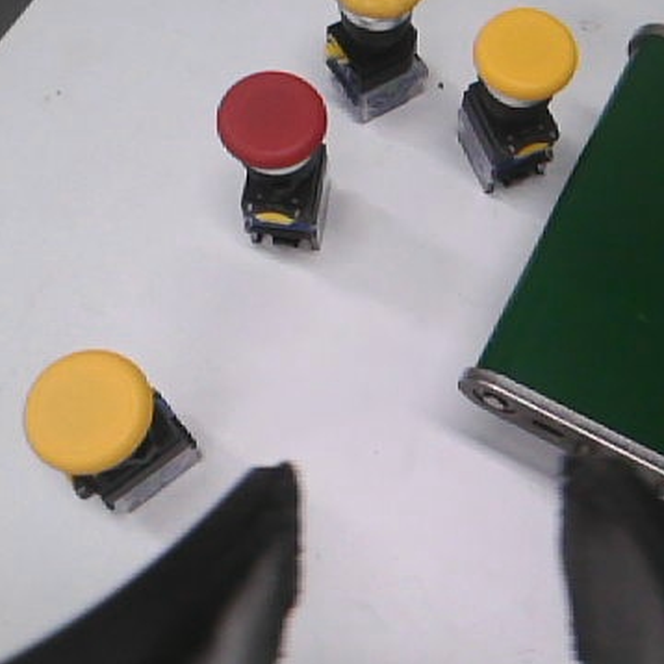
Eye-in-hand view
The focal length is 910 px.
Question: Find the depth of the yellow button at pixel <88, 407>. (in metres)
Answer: Roughly 0.279 metres.

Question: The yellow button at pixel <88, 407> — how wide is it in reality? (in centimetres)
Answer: Roughly 3.7 centimetres.

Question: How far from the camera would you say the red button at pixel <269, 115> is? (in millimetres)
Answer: Roughly 317 millimetres.

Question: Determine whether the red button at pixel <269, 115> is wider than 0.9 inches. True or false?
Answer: True.

